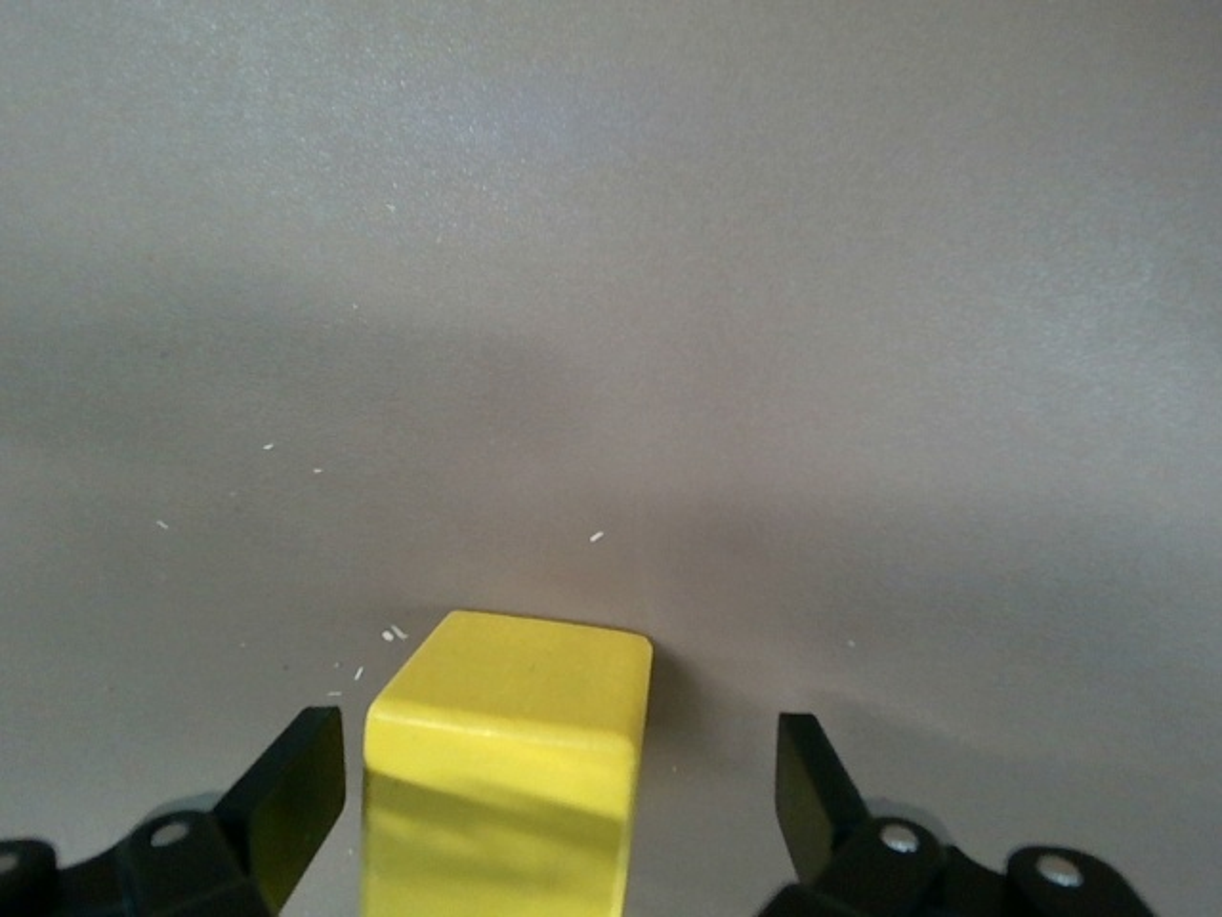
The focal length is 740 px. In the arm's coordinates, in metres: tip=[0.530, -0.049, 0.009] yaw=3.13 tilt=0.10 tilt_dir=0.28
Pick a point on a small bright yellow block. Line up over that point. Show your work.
Small bright yellow block: pixel (503, 740)
Going straight down, the gripper lands at: (567, 730)
Gap right in the image ≈ -0.005 m
Gap up in the image ≈ 0.017 m
Image right, in the arm's axes = (cos(yaw), sin(yaw)) = (cos(3.13), sin(3.13)) = (-1.000, 0.012)
Image up, in the arm's axes = (-sin(yaw), cos(yaw)) = (-0.012, -1.000)
Move = gap right × image right + gap up × image up = -0.005 × (-1.000, 0.012) + 0.017 × (-0.012, -1.000) = (0.005, -0.017) m
Target = tip + move = (0.530, -0.049) + (0.005, -0.017) = (0.535, -0.066) m
Distance to move = √(0.005² + (-0.017)²) = 0.018 m
Lined up before moving (within 0.02 m)? 0.018 < 0.02, so yes
